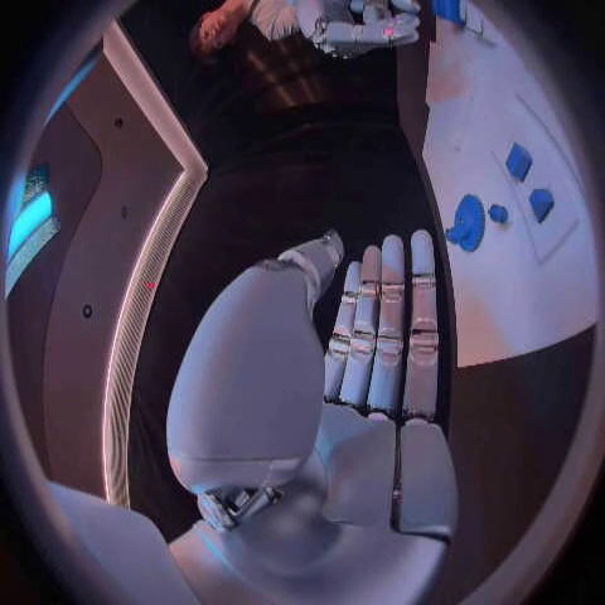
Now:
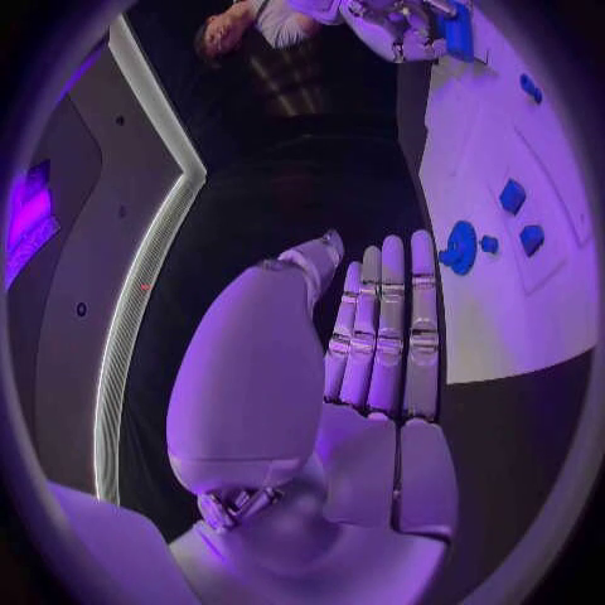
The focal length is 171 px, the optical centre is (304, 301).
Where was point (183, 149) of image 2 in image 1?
[183, 147]
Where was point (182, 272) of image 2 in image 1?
[185, 269]
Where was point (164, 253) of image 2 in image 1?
[168, 252]
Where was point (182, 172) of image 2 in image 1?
[183, 170]
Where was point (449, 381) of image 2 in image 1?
[459, 365]
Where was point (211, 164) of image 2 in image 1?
[211, 161]
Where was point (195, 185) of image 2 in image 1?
[197, 183]
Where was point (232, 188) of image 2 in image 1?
[233, 182]
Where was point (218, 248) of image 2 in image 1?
[221, 243]
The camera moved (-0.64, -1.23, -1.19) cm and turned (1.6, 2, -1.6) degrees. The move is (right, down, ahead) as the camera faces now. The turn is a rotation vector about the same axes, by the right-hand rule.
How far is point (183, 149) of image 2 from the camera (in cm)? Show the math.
Same point in image 1: (183, 147)
Lens distortion: too large to triangulate
Depth by eye ≈ 111.3 cm
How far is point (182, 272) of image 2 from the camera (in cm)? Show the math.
Same point in image 1: (185, 269)
Lens distortion: too large to triangulate
Depth by eye ≈ 90.0 cm
